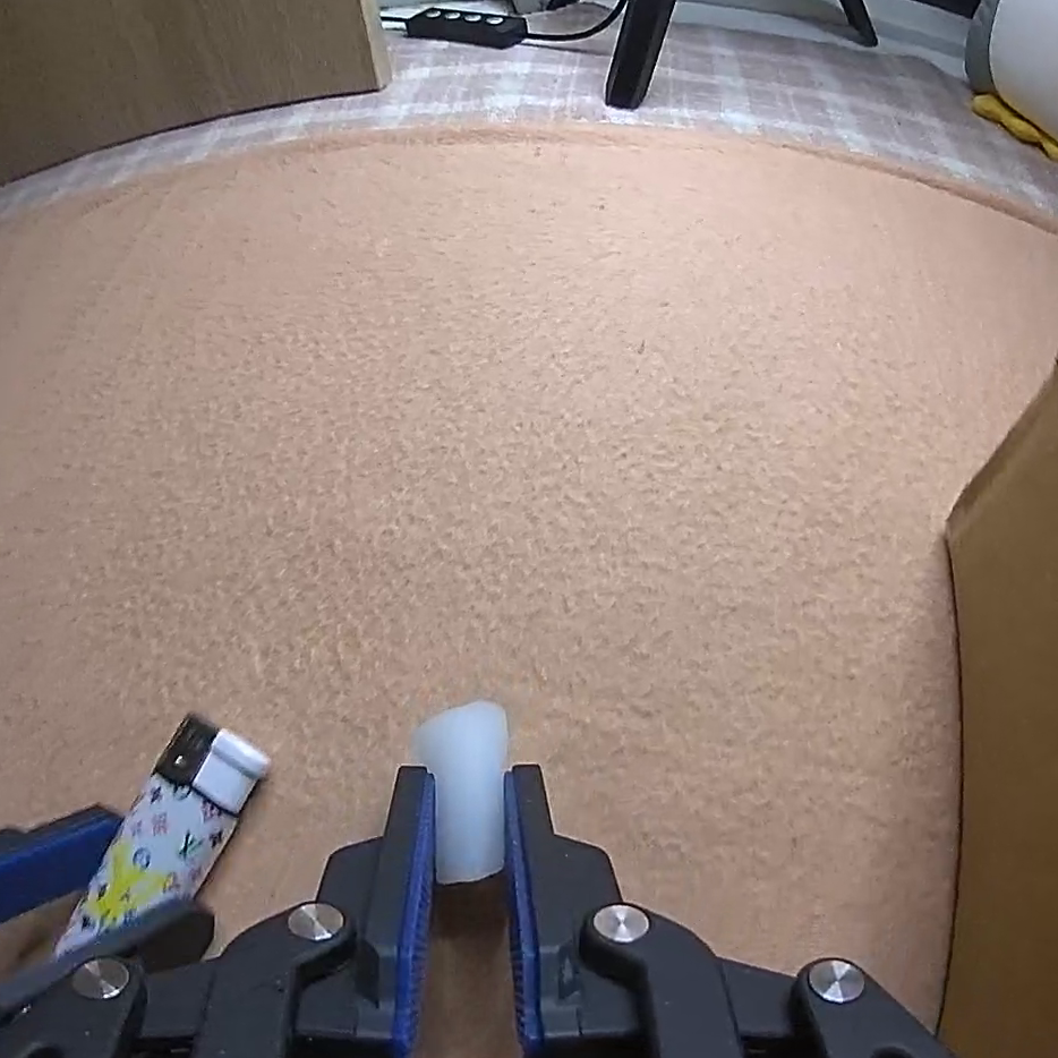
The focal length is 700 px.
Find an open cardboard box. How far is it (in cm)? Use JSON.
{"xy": [1030, 727], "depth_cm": 9.1}
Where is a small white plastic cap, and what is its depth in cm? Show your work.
Pixel: (460, 785)
Opposite edges: (460, 706), (460, 884)
Apparent size = 884 - 706 = 178 px
Real size ≈ 3.2 cm
Depth = focal length · real size / apparent size = 700 · 3.2 / 178 = 12.6 cm
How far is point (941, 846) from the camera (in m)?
0.115
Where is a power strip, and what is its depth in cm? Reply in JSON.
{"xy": [469, 25], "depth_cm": 26.9}
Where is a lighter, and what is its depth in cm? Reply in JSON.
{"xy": [175, 841], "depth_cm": 13.3}
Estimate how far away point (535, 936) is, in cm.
7.9
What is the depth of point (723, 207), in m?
0.192
